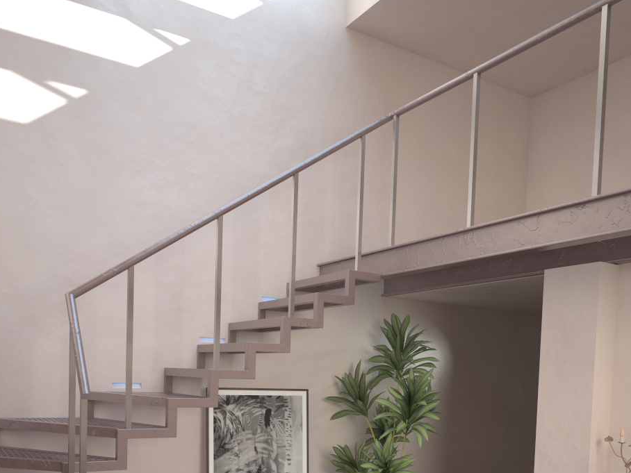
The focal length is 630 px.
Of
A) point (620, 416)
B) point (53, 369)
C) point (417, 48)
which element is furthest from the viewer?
point (417, 48)

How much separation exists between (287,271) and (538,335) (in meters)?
3.17

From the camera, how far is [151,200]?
4.84m

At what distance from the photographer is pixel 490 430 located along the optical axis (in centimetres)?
628

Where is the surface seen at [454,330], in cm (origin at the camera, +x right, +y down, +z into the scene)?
(138, 91, 620)

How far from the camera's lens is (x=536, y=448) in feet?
12.7

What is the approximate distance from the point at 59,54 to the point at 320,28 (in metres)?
2.17

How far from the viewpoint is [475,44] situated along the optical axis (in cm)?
619

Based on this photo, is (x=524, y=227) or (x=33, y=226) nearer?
(x=524, y=227)

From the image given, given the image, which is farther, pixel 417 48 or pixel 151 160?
pixel 417 48

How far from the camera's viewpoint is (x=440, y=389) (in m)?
6.00

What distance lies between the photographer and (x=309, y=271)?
544cm

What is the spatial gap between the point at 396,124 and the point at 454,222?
72.1 inches

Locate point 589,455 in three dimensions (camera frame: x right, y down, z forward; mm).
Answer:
(1637, 1265, 3537)

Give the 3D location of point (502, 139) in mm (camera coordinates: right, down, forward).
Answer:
(1903, -944, 6882)

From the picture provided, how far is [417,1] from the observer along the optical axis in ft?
18.4

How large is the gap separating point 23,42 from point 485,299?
401 cm

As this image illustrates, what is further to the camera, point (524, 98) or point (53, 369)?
point (524, 98)

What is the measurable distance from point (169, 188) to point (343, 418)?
2.36 m

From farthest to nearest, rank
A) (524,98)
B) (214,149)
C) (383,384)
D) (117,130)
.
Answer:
(524,98), (383,384), (214,149), (117,130)

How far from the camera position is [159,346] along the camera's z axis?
4.66m

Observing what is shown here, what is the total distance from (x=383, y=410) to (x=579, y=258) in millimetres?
2021

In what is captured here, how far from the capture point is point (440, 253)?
13.8 feet
